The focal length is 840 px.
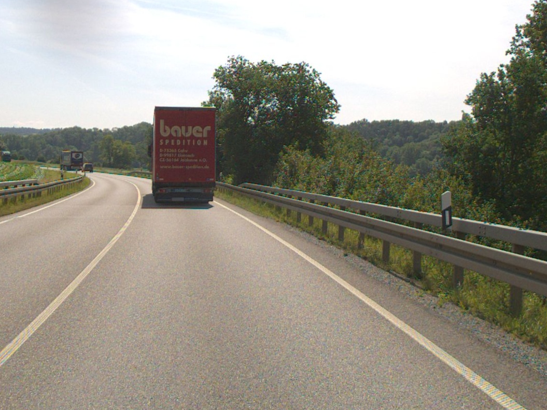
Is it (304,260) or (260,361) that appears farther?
(304,260)

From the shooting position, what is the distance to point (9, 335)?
24.0ft

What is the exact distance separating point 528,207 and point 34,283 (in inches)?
1328

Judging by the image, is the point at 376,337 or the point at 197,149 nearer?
the point at 376,337

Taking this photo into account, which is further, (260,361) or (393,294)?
(393,294)

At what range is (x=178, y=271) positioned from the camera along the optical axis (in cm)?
1207

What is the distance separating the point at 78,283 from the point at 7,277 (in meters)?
1.20

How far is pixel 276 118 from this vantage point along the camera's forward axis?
60080 millimetres

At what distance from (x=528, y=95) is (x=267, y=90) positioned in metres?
21.9

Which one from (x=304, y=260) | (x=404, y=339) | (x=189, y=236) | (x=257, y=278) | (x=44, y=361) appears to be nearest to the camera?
(x=44, y=361)

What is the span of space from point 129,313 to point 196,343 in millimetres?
1619

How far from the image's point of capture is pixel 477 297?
10.0m

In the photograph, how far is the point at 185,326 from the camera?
26.0ft

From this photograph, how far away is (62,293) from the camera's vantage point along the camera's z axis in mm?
9887

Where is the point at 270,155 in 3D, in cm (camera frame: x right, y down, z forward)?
(-17, -326, 5763)

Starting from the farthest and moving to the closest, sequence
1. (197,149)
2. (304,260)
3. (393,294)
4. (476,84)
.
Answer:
1. (476,84)
2. (197,149)
3. (304,260)
4. (393,294)

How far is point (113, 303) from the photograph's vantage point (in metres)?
9.23

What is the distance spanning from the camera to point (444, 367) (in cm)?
653

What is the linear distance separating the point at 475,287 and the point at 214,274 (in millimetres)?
3589

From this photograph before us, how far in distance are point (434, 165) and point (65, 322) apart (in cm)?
3552

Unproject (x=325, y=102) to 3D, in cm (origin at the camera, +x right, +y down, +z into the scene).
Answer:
(349, -665, 5694)

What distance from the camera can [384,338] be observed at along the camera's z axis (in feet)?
24.7

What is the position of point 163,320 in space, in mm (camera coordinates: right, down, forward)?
(-1093, 1084, 8291)
